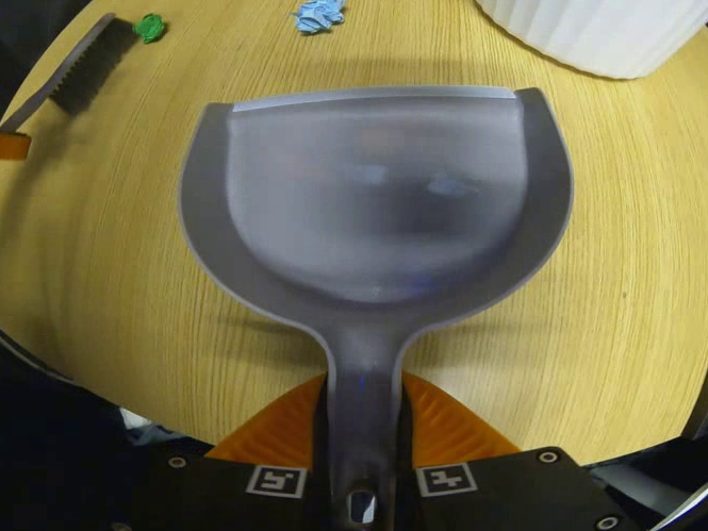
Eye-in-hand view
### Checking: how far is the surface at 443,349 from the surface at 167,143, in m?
0.25 meters

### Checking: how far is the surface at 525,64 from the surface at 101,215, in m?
0.36 meters

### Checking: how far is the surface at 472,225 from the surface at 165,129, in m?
0.24 meters

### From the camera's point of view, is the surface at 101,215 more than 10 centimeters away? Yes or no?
Yes

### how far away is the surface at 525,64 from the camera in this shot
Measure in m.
0.19 meters

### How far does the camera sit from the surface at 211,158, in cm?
17 centimeters

